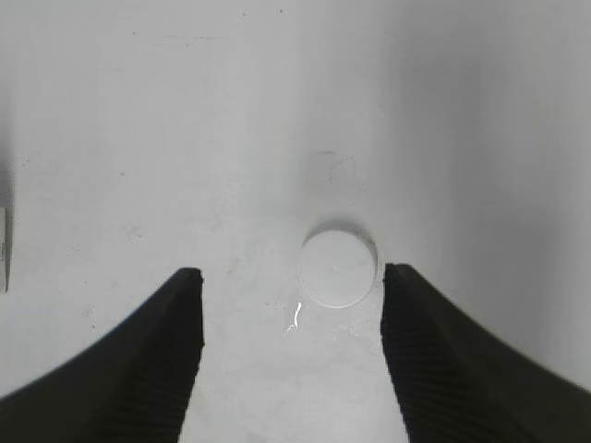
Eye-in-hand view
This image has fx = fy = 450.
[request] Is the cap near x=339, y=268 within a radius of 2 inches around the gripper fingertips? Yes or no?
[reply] No
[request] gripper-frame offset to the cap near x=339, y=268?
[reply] Right: 1.0 inches / down: 1.9 inches / forward: 3.5 inches
